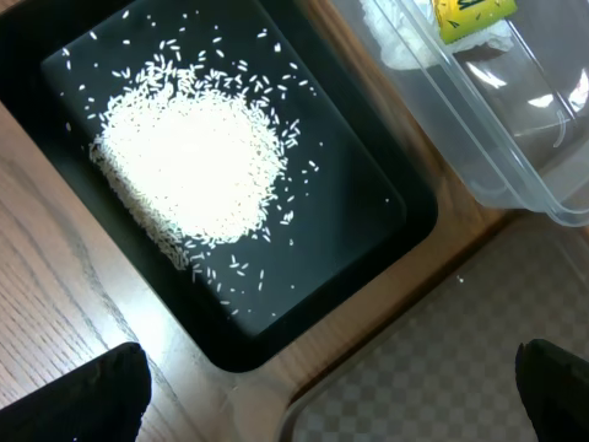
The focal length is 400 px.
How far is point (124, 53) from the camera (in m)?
0.284
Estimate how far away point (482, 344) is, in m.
0.321
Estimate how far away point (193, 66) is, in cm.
29.0
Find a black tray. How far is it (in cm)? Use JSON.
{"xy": [367, 213], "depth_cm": 30.8}
